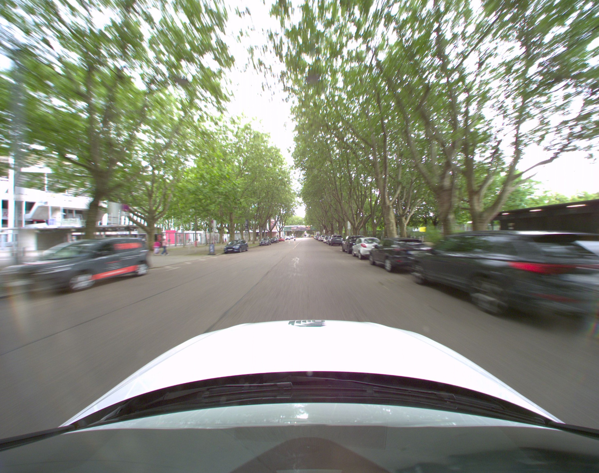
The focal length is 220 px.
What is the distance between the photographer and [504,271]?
406 cm

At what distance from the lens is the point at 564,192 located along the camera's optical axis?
5268 cm

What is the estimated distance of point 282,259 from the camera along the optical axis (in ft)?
48.9

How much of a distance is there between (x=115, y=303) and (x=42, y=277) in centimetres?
312

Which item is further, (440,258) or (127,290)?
(127,290)

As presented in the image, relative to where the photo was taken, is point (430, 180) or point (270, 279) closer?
point (270, 279)

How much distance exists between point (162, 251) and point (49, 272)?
649 inches

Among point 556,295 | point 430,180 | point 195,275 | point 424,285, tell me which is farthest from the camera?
point 430,180

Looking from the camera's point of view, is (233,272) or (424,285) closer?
(424,285)

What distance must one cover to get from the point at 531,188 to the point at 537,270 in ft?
126

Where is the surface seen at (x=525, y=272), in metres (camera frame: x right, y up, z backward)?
(3.72, -0.62, -3.76)

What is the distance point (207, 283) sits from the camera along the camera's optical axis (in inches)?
307

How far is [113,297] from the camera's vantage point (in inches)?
250

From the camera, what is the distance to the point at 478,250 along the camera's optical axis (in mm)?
4831

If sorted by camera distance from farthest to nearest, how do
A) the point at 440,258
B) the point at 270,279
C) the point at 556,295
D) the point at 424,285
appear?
the point at 270,279 > the point at 424,285 > the point at 440,258 > the point at 556,295

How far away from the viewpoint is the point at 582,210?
1701cm

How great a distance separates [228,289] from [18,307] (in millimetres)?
5146

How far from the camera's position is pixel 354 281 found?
7.68 metres

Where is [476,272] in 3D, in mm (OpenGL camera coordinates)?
(3628, -779, -4706)

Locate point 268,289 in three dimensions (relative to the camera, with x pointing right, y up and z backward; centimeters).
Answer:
(-105, -158, -664)

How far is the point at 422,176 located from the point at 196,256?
63.4ft

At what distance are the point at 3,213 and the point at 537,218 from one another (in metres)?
114

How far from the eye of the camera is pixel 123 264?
30.2 ft
